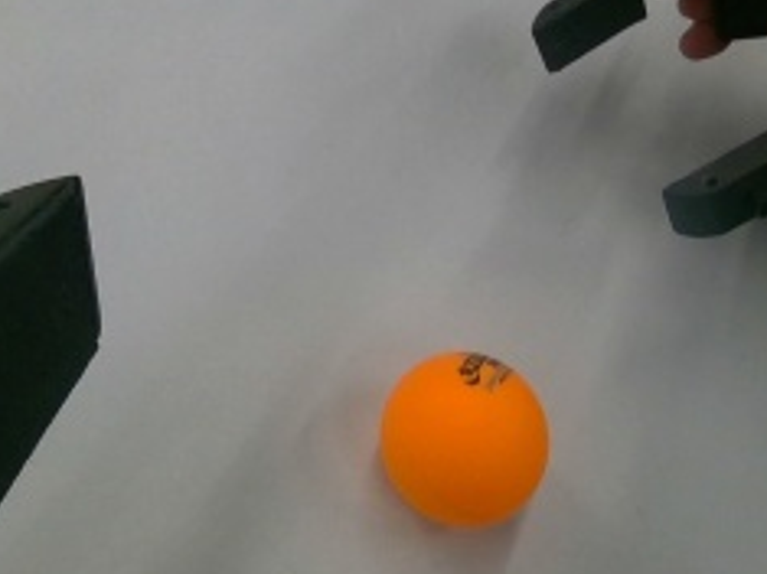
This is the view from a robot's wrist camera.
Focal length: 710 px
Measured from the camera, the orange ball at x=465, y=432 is 15.4 centimeters away.
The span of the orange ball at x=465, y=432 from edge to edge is 3.7 centimeters.
